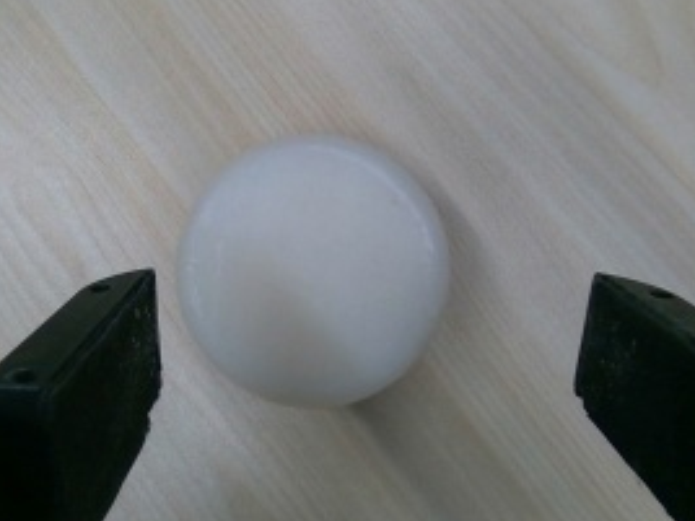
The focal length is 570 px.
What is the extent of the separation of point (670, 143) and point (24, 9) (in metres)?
0.194

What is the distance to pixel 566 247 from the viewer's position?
6.51 inches

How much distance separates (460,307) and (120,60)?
0.404ft

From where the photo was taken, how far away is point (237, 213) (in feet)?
0.420

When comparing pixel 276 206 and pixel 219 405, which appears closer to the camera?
pixel 276 206

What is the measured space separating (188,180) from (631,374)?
124mm

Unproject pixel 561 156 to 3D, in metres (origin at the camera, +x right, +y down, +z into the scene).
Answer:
(0.061, -0.030, 0.166)

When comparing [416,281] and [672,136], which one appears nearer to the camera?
[416,281]

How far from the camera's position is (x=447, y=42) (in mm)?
166

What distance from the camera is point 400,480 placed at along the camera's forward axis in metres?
0.162

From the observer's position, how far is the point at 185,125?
0.163 meters

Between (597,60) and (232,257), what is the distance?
120mm

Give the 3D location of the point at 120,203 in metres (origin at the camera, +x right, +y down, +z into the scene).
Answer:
(-0.067, -0.017, 0.162)

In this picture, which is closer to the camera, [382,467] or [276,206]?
[276,206]

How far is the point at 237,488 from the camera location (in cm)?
16.1

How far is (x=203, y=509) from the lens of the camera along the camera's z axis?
160 mm

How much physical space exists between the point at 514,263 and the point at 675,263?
4.6cm

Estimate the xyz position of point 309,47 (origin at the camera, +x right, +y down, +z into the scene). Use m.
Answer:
(-0.011, -0.062, 0.164)

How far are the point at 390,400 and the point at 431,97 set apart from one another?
0.088 metres

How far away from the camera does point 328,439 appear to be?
16.2 cm

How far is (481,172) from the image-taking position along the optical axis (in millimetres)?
165
